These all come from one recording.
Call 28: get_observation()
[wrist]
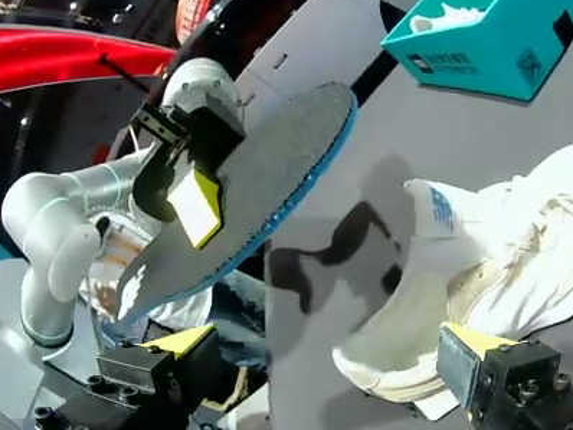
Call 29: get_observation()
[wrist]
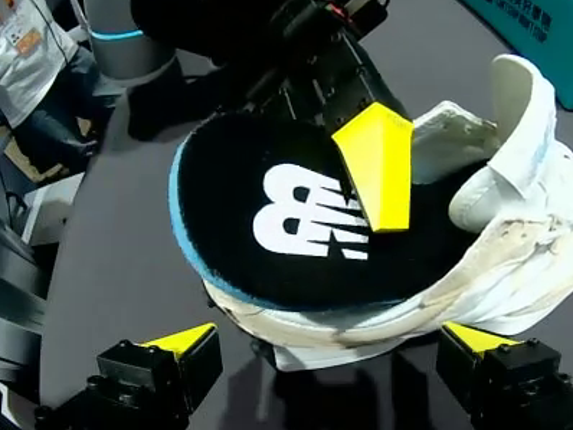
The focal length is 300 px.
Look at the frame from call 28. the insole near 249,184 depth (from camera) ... 6 inches.
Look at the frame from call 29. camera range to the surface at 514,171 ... 3 inches.
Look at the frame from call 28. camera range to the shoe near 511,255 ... 6 inches.
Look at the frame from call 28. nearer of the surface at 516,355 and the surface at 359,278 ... The surface at 516,355.
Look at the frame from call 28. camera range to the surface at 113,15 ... 170 inches.
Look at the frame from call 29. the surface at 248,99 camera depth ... 6 inches.
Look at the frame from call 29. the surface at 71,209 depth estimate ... 12 inches.
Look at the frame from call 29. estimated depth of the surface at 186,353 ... 3 inches.
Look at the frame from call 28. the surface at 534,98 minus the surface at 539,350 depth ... 9 inches.
